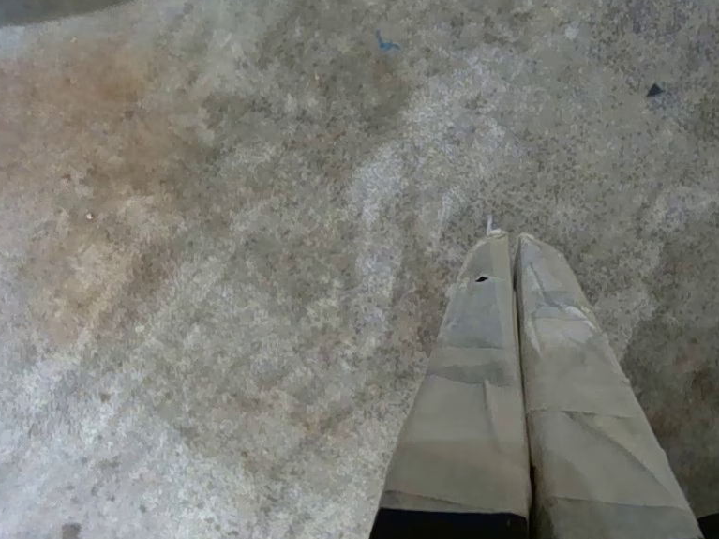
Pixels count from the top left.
how far away is the surface at 306,108 from the camera in this shot
Answer in inches.
22.3 inches
how far away is the surface at 34,52 from the camera in this shot
Answer in inches.
23.8 inches
how far away is the surface at 43,316 from the camera in this shot
Answer in inches.
24.2 inches
how far away is the surface at 590,207 from the camera in this shot
Answer in inches.
20.7 inches
how far away is the surface at 699,72 from the camera in this shot
Answer in inches.
19.9 inches
how far away is the surface at 307,161 from the camera in this shot
Answer in inches.
22.3 inches
Next, the distance between the surface at 590,207 and the surface at 306,108. Answer in inches.
10.8 inches
